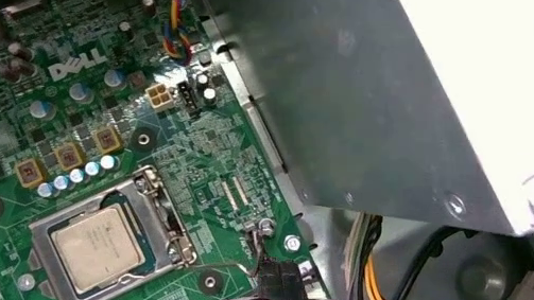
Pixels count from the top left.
Question: Where along the depth axis is the grey metal power supply box, counting from the camera? A rough figure will do. Say it as you would aloud.
Answer: eight centimetres

Question: Quick check: how far is the grey metal power supply box at pixel column 399, row 42 from the silver-framed socket at pixel column 158, row 210? A rough figure will do. Say it as you would aloud.
Answer: fifteen centimetres

Question: With the gripper opened to 5 centimetres, will the cpu fit between the fingers?
Answer: yes

Question: What is the distance between the camera and the silver-framed socket? A rough figure will do. Say it as you would aloud.
Answer: twenty centimetres

